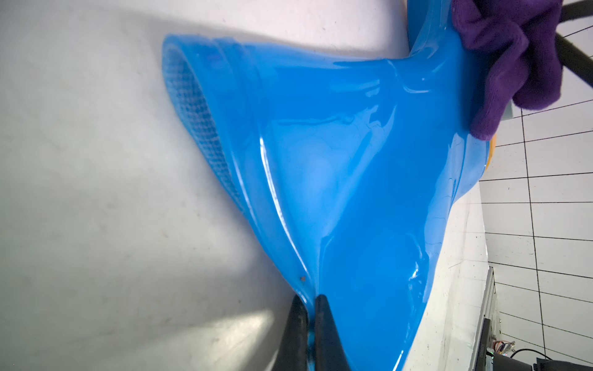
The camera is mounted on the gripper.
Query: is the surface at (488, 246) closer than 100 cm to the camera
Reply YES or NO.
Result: YES.
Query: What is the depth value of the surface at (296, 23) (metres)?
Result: The surface at (296, 23) sits about 0.096 m away.
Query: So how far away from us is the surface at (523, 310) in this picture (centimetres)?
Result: 56.5 cm, roughly.
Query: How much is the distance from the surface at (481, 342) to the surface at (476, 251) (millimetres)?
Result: Approximately 158 mm.
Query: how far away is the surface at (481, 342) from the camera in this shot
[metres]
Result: Around 0.372 m.
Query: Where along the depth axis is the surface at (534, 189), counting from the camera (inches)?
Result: It's 20.2 in away.
